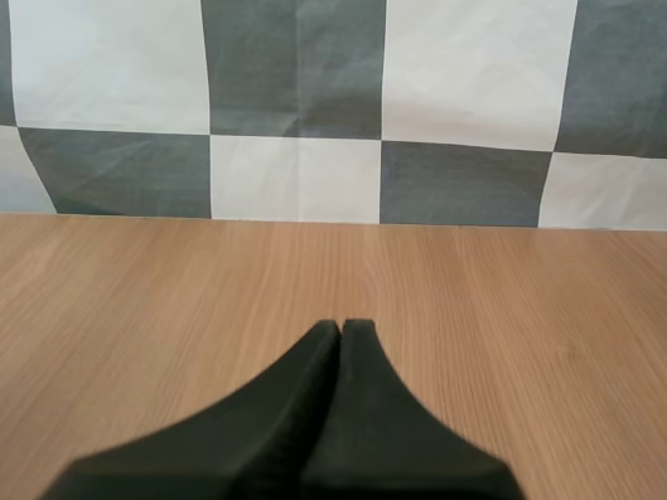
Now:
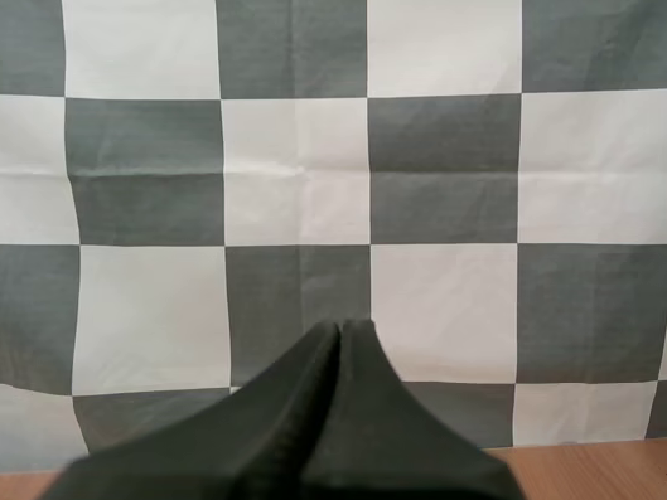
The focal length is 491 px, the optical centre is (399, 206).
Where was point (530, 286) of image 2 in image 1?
[590, 25]
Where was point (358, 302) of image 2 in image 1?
[369, 37]
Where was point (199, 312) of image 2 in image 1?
[168, 36]
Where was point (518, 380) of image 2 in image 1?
[557, 148]
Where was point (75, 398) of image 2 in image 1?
[21, 130]
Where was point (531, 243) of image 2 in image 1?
out of view
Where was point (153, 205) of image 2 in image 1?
out of view
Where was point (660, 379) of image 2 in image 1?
out of view
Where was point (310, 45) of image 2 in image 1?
out of view
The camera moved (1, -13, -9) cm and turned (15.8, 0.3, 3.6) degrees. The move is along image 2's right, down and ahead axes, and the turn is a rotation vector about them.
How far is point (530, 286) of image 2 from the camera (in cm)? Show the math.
Same point in image 1: (590, 25)
Lens distortion: small
Without the rotation = (590, 25) rotated by (-15.8, -0.3, -3.6) degrees = (568, 157)
Shift in y = 157 - 286 = -129 px
Pixels from centre = 157 - 206 = -49 px
Depth = (focal length * move down - pixels from centre * move ahead) / shift = (491 * (-13) - (-49) * (-9)) / (-129) = (-6383 - 441) / (-129) = -6824 / (-129) = 52.9 cm
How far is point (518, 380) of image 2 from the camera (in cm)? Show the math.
Same point in image 1: (557, 148)
Lens distortion: small
Without the rotation = (557, 148) rotated by (-15.8, -0.3, -3.6) degrees = (555, 274)
Shift in y = 274 - 380 = -106 px
Pixels from centre = 274 - 206 = 68 px
Depth = (focal length * move down - pixels from centre * move ahead) / shift = (491 * (-13) - 68 * (-9)) / (-106) = (-6383 - (-612)) / (-106) = -5771 / (-106) = 54.4 cm
